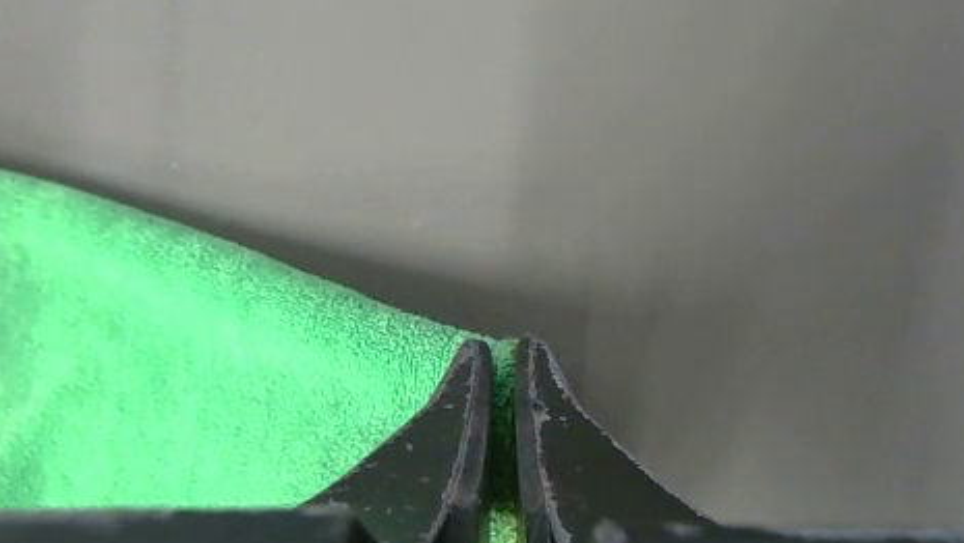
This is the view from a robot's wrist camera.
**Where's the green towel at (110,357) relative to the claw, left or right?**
left

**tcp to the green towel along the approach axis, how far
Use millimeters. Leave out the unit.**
47

